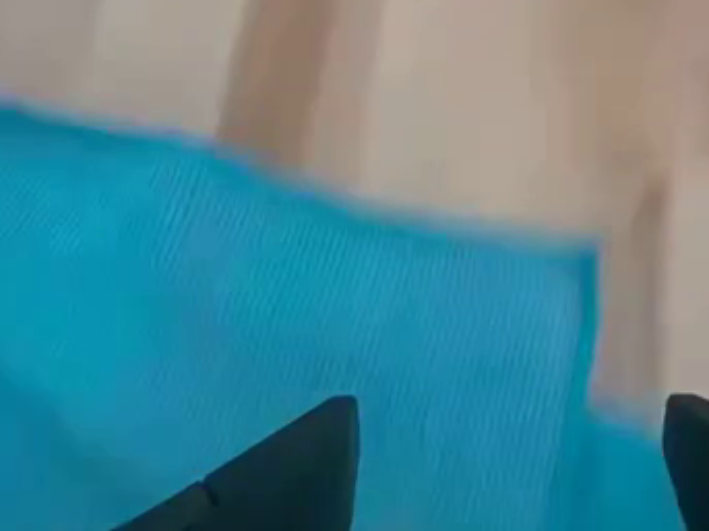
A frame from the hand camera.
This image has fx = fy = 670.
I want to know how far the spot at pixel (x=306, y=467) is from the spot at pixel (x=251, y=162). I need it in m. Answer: 0.136m
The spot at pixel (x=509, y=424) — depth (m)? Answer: 0.168m
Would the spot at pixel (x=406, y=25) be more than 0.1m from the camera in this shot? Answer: yes
